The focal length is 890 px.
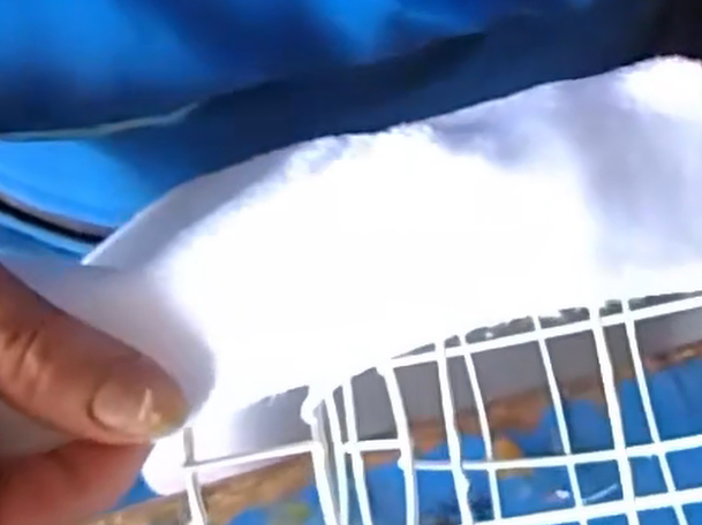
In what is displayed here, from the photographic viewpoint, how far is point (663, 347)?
0.289 m

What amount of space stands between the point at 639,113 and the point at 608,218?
30mm

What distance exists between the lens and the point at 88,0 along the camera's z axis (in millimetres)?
184

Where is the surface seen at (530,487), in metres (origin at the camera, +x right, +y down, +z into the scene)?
(0.056, 0.070, 0.276)

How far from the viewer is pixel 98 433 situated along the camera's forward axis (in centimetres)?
17.8

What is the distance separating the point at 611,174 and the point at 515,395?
0.138 m

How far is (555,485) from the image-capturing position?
0.274m

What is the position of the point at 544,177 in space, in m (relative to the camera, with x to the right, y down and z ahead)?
(0.036, -0.016, 0.162)

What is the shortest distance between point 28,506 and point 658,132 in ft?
0.454

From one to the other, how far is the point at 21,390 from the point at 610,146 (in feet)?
0.393

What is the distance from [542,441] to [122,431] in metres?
0.146

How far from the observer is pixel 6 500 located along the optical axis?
0.567 feet

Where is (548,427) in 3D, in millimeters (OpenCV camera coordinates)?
(62, 52, 279)

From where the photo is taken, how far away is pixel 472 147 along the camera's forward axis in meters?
0.173

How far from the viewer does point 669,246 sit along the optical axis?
0.149 meters

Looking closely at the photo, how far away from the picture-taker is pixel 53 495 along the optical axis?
176 mm

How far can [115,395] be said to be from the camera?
0.584ft

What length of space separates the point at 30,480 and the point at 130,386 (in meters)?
0.025
